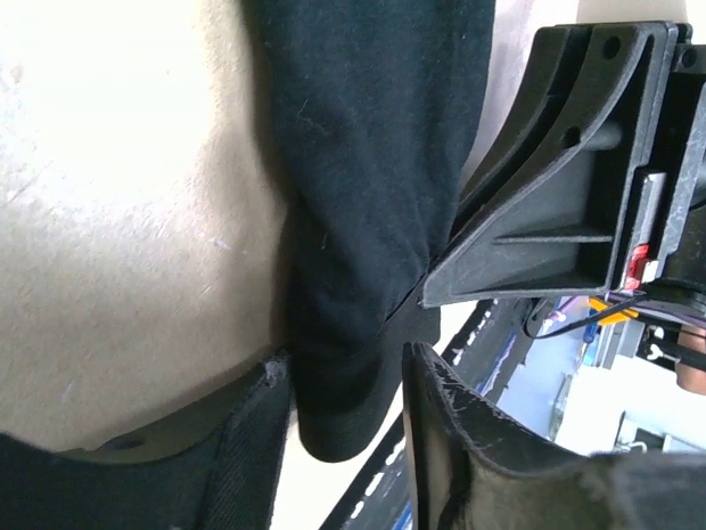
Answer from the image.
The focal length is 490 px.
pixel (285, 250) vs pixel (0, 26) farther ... pixel (285, 250)
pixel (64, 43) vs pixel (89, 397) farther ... pixel (89, 397)
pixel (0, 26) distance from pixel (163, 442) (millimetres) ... 65
